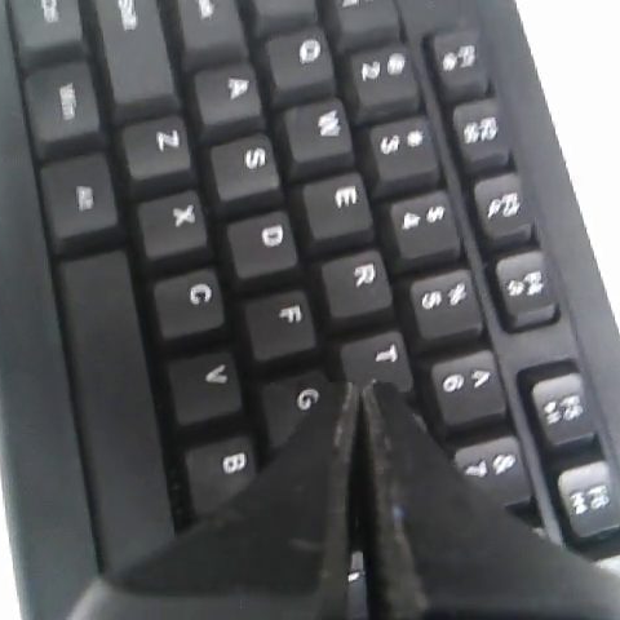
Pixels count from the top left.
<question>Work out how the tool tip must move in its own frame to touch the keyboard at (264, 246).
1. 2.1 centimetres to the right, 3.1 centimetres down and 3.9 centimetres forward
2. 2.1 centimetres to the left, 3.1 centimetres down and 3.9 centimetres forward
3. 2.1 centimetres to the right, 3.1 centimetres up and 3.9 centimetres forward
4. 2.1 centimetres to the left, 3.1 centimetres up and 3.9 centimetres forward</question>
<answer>4</answer>
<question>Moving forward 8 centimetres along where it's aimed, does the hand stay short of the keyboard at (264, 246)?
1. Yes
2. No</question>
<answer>2</answer>
